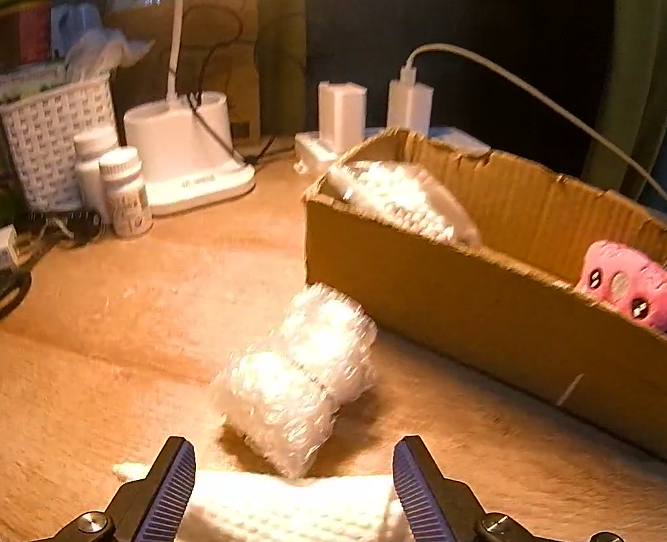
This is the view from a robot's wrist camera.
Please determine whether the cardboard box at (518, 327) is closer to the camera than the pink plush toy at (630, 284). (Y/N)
Y
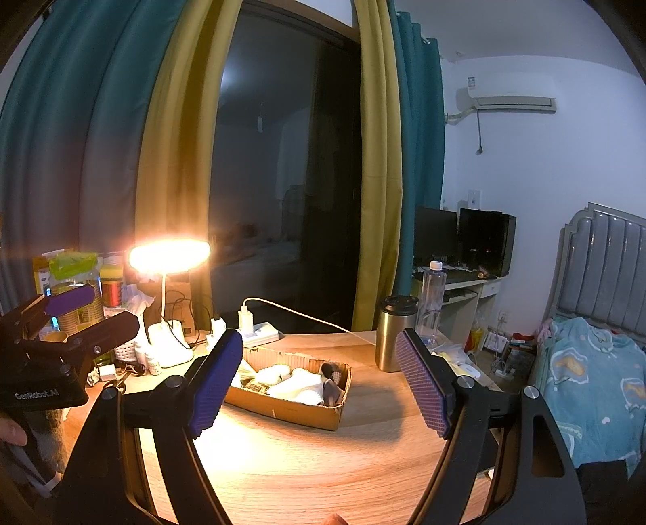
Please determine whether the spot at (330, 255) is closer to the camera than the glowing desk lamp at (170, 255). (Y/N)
N
